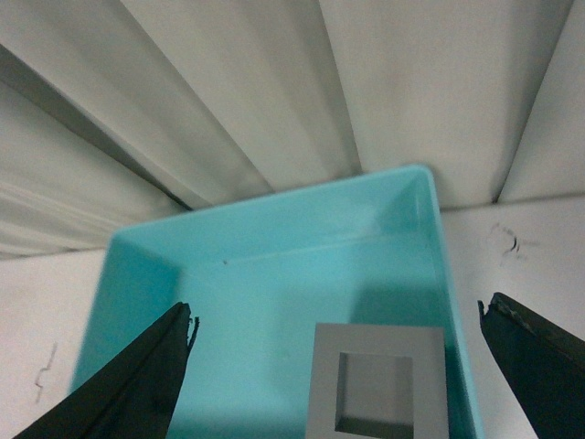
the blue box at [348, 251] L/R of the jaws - right
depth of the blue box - 0.377 meters
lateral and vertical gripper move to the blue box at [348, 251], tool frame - right 0.048 meters, then down 0.143 meters
